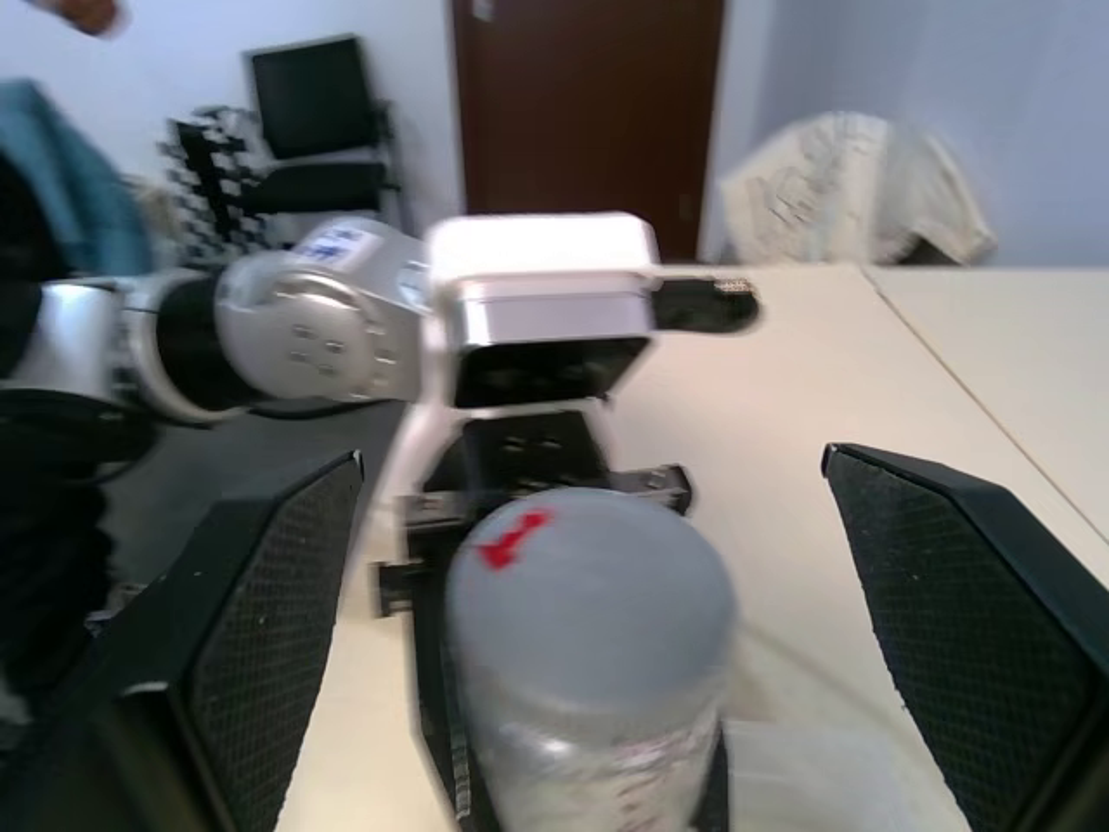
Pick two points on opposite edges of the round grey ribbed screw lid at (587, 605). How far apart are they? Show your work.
Real size ≈ 4.2 cm
Edges: (447, 605), (735, 605)
Size in pixels = 735 − 447 = 288 px
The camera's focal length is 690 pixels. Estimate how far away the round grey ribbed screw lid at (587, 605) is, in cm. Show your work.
Depth = focal length × real size / size in pixels = 690 × 4.2 / 288 = 10.1 cm
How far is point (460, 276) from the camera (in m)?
0.139
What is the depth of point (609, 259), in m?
0.146
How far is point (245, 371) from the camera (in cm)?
26.2
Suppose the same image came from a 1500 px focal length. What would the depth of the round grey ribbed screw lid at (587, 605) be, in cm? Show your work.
Depth = focal length × real size / size in pixels = 1500 × 4.2 / 288 = 21.9 cm
